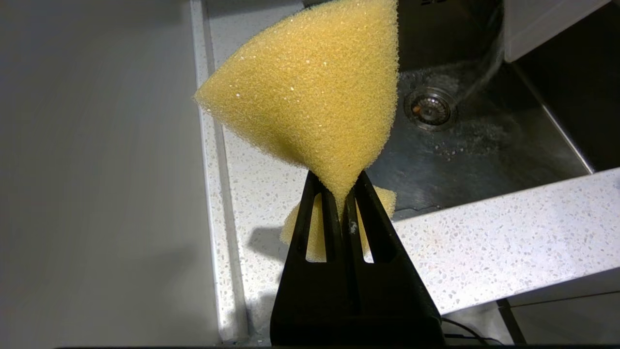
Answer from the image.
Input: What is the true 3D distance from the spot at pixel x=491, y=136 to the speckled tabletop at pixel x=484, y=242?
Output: 40.4 centimetres
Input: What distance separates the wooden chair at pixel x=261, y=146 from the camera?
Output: No wooden chair in view, so I can't say.
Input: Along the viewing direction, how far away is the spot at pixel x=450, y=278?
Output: 31.2 centimetres
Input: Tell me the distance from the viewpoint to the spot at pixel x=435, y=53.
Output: 71.1 centimetres
